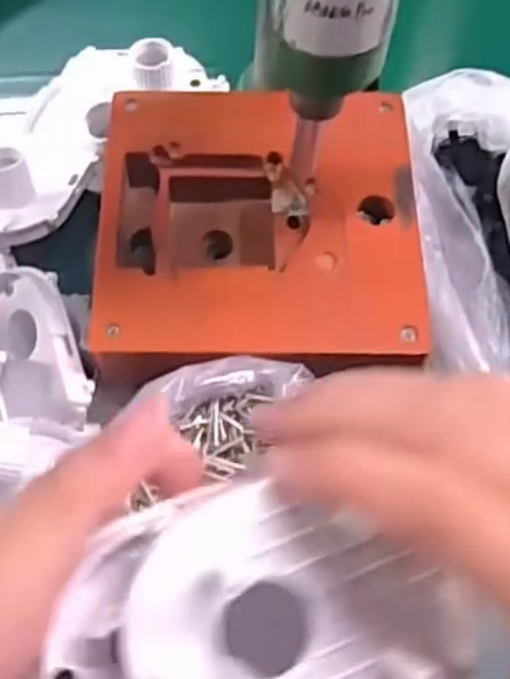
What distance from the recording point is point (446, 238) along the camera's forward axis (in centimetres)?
41.8

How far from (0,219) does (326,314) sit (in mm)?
180

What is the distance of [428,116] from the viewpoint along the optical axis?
1.460 feet

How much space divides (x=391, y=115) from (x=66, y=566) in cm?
30.5

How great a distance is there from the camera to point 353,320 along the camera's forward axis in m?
0.367

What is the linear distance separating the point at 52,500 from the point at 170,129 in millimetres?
262

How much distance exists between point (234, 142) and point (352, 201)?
6.7 cm

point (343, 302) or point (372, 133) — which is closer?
point (343, 302)

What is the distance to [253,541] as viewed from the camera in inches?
7.49

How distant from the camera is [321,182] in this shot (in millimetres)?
399

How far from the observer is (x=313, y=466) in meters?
0.180

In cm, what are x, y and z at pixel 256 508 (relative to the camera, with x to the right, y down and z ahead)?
(0.0, 4.0, 19.2)

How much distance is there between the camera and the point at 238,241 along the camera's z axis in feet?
1.366

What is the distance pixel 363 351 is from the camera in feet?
1.189

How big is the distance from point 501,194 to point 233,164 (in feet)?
0.497

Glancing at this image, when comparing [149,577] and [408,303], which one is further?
[408,303]

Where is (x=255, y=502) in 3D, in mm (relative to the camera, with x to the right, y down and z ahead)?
(0, 39, 193)

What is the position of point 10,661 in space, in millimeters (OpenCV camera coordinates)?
(-56, 74, 185)

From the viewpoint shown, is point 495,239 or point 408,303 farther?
point 495,239

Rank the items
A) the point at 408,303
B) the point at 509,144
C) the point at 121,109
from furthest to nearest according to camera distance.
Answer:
1. the point at 509,144
2. the point at 121,109
3. the point at 408,303

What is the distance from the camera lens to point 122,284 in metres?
0.371

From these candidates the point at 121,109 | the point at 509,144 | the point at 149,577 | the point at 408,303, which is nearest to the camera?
the point at 149,577

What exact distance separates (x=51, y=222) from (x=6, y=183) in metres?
0.034
